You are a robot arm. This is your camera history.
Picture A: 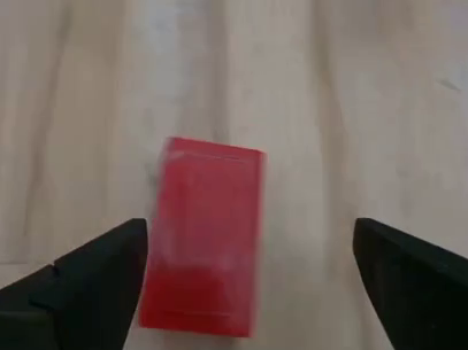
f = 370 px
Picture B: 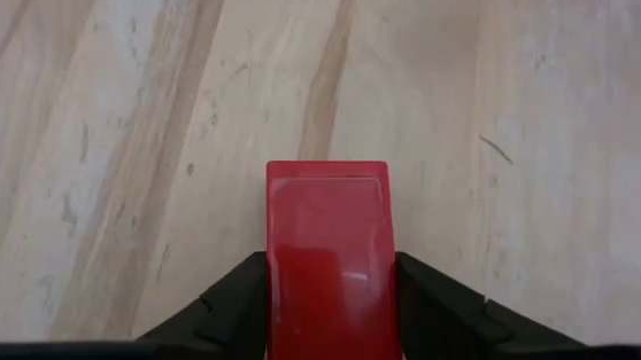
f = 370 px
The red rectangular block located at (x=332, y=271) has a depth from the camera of 9 cm.
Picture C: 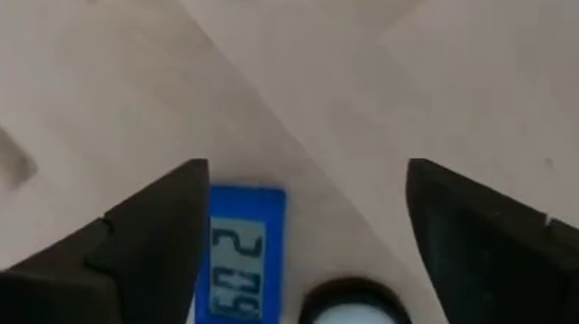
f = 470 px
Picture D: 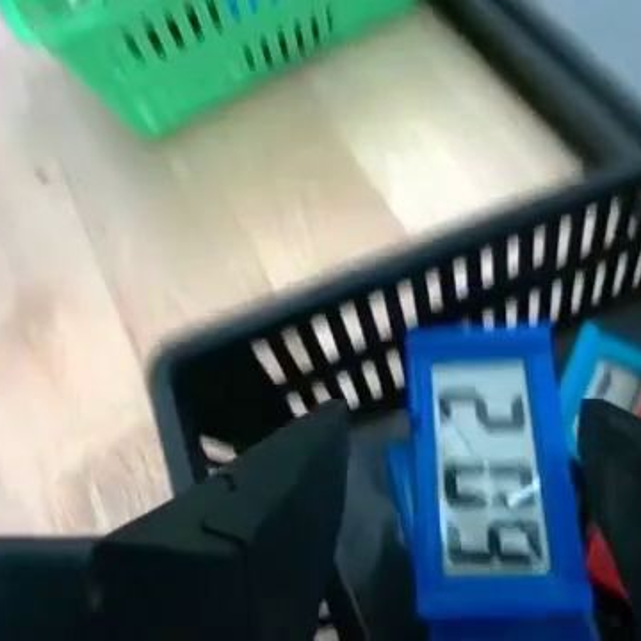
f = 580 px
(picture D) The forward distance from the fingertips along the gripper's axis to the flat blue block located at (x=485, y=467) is 1 cm.
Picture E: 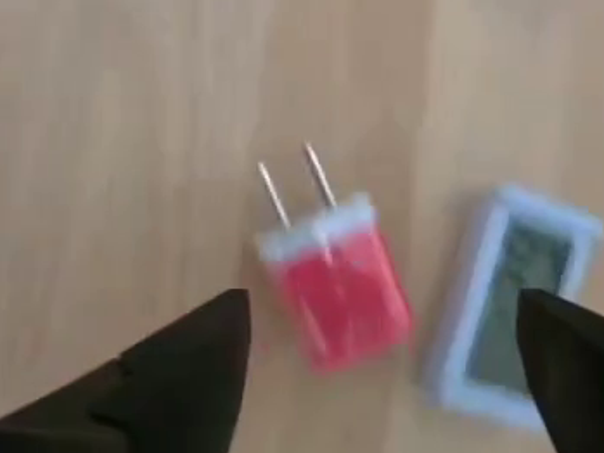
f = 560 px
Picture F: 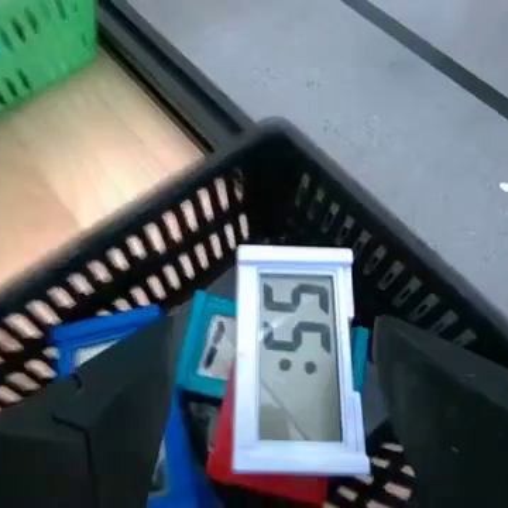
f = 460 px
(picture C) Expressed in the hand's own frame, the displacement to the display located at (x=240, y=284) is 2 cm left, 8 cm down and 5 cm forward.
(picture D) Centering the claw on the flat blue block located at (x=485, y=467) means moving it 1 cm right and 2 cm down.
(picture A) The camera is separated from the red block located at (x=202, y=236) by 11 cm.
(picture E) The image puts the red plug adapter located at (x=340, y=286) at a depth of 13 cm.
